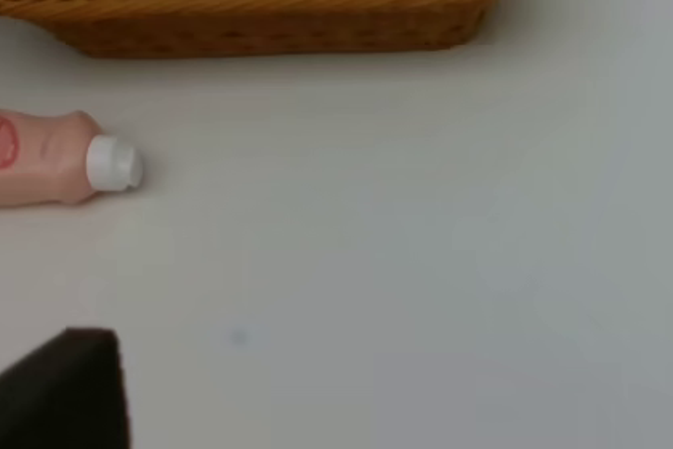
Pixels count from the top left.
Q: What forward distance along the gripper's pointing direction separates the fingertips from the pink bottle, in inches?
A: 12.5 inches.
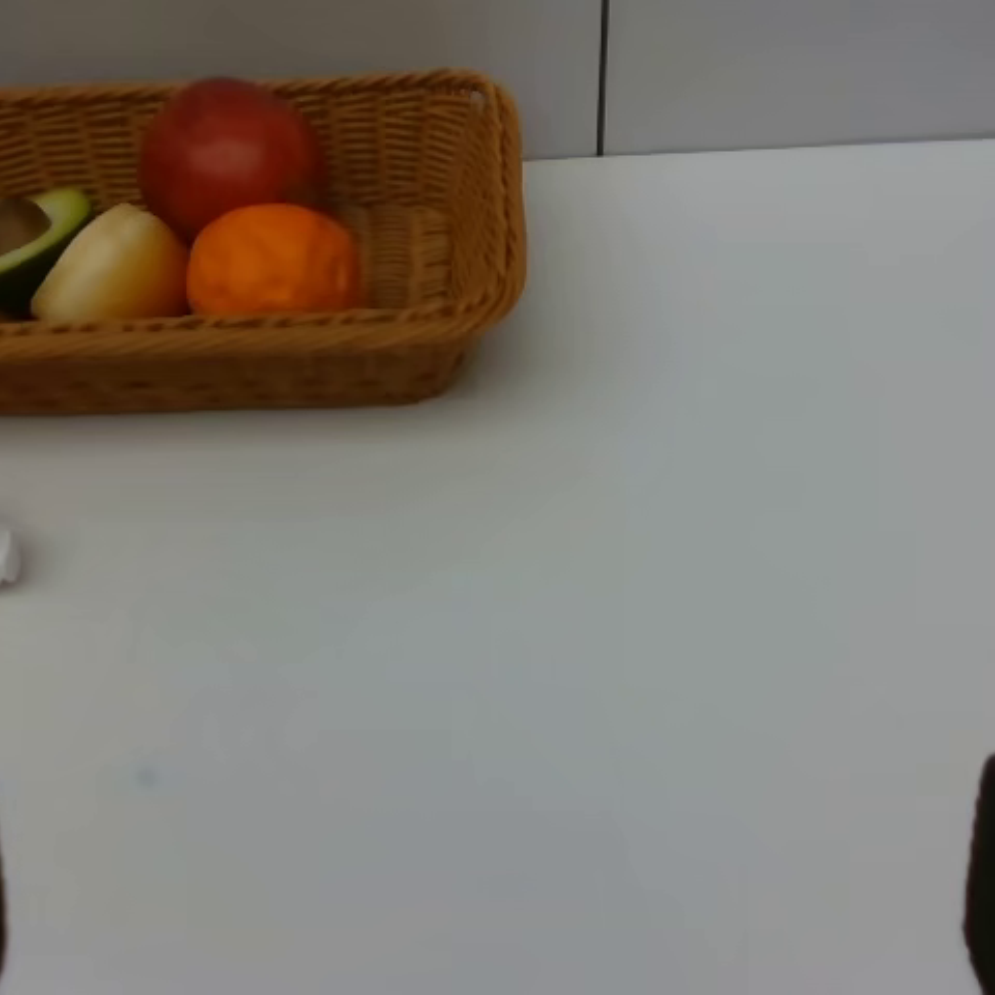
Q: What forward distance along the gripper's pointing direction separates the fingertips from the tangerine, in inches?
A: 15.8 inches.
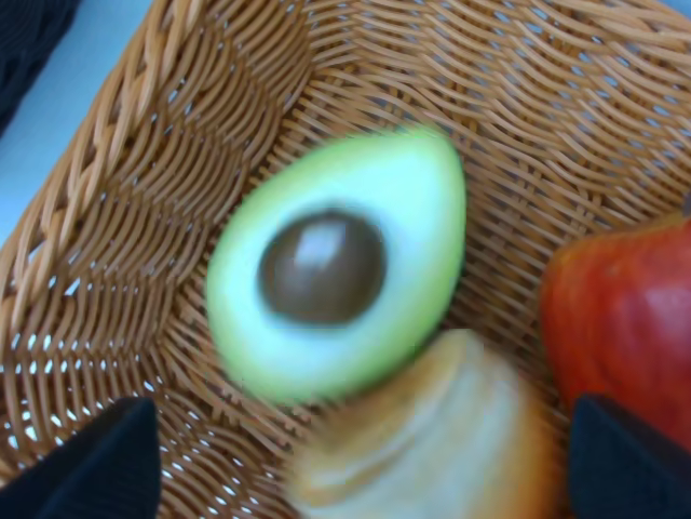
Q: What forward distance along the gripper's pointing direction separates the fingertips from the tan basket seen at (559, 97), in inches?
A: 4.0 inches.
